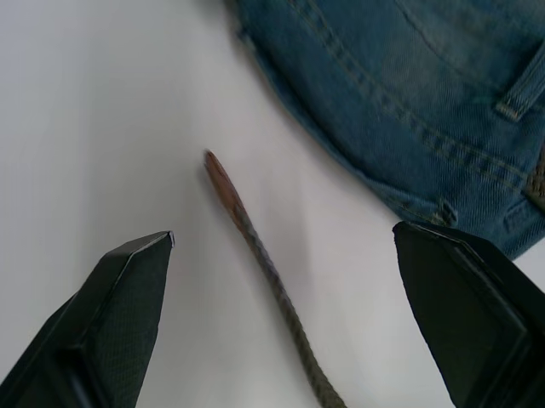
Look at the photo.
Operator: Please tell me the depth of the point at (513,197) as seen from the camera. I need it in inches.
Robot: ~7.3 inches.
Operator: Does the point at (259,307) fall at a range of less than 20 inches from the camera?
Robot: Yep.
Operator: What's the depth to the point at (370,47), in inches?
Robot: ~7.3 inches.
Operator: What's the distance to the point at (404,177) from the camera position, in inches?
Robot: ~7.2 inches.
